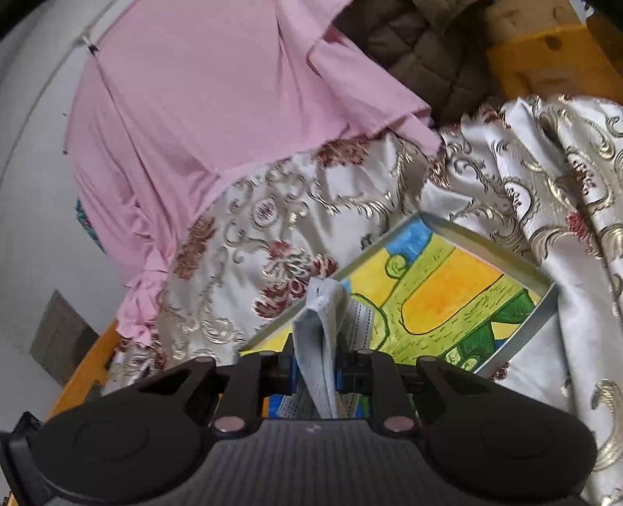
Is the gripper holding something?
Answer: Yes, it is holding a crumpled, pale piece of something with print on it.
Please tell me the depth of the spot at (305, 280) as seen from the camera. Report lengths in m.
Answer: 0.450 m
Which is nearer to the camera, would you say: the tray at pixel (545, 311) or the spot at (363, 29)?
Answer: The tray at pixel (545, 311)
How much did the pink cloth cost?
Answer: I can't tell what the pink cloth cost from a photo.
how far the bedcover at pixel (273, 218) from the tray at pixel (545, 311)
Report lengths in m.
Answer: 0.433 m
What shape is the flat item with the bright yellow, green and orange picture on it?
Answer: Rectangular
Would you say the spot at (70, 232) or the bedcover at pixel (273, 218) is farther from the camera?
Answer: The spot at (70, 232)
